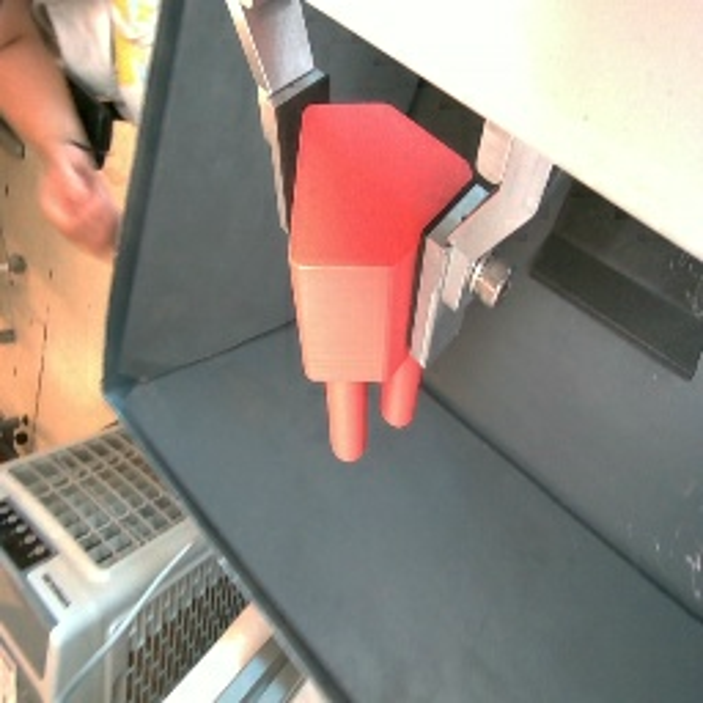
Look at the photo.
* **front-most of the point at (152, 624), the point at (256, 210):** the point at (256, 210)
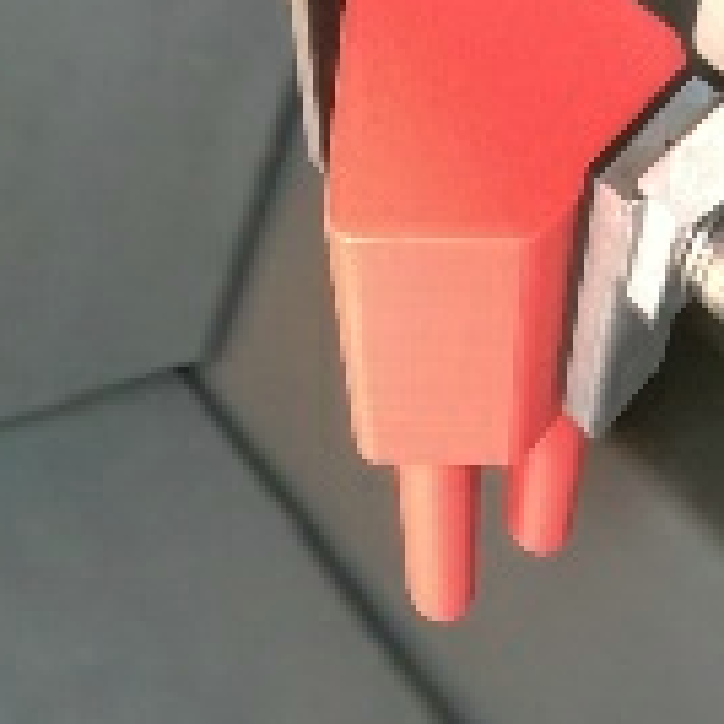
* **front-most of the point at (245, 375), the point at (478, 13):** the point at (478, 13)
